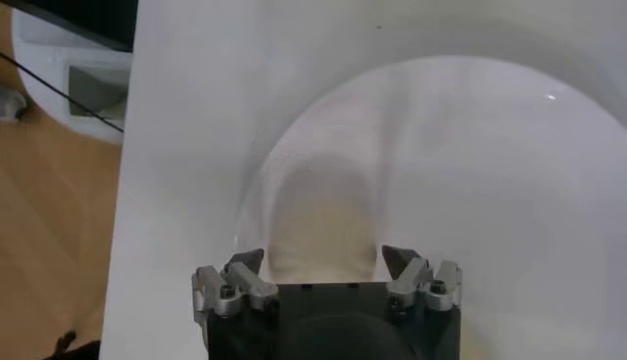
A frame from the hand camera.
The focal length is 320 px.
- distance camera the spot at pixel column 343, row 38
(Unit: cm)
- 26.1cm.
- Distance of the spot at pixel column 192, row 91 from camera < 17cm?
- No.
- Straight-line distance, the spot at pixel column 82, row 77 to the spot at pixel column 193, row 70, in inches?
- 29.8in.
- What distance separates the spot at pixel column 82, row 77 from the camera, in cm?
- 81.3cm.
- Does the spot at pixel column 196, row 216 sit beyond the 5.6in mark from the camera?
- Yes.
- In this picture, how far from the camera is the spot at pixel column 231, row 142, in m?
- 0.264m.
